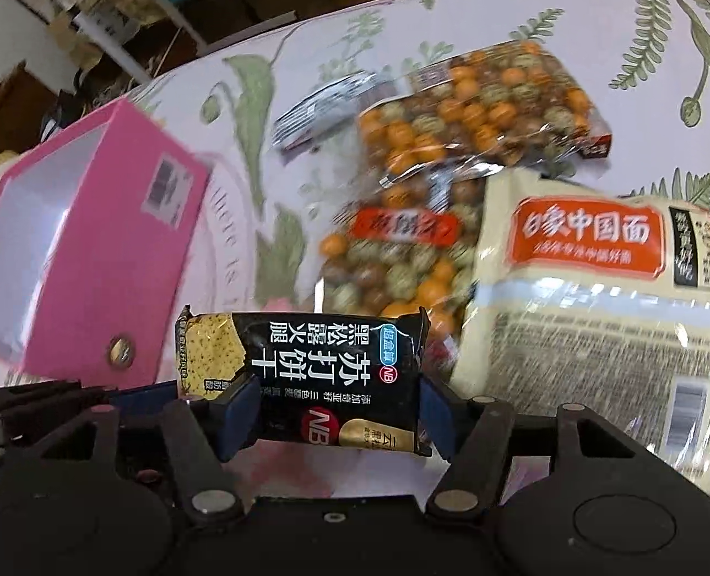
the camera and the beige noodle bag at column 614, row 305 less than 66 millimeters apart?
Nope
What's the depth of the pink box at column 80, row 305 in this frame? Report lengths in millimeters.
218
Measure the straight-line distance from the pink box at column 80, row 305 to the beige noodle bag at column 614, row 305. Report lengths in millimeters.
289
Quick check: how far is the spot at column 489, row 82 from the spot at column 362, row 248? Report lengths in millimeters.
124
